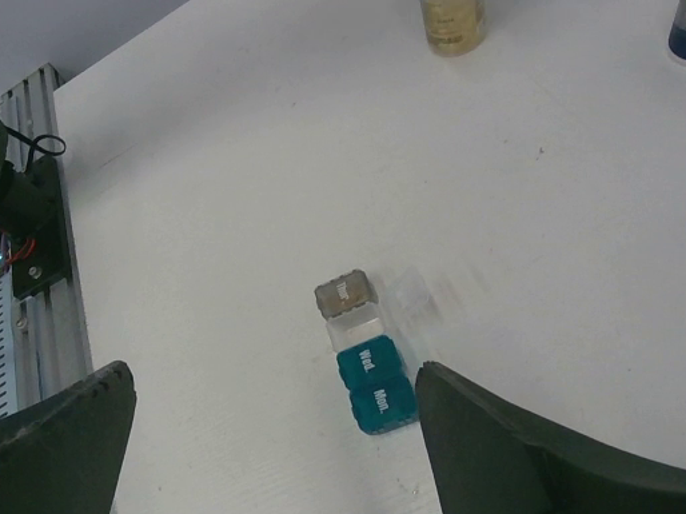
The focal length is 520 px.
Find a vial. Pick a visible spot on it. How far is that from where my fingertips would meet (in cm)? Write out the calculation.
Where the fingertips would meet: pixel (275, 372), depth ≈ 14.9 cm
Vial: pixel (453, 10), depth ≈ 42.3 cm
Ahead = object depth - fingertip depth = 42.3 - 14.9 = 27.4 cm
Right of the fingertips ≈ 14.3 cm
Down from the fingertips ≈ -26.5 cm
Straight-line distance = √(ahead² + right² + down²) = √(27.4² + 14.3² + (-26.5)²) = 40.7 cm
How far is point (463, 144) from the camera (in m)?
0.416
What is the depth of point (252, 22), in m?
0.602
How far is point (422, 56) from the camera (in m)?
0.474
